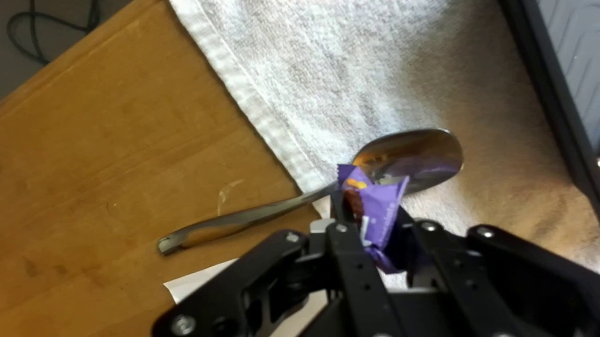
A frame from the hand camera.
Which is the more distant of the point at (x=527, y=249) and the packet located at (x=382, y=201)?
the packet located at (x=382, y=201)

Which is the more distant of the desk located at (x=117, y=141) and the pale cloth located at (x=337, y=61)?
the desk

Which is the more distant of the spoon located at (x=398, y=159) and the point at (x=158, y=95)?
the point at (x=158, y=95)

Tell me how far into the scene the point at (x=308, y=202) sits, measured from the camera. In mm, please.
223 millimeters

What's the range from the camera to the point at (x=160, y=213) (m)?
0.244 meters

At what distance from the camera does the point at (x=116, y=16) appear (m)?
0.209 meters

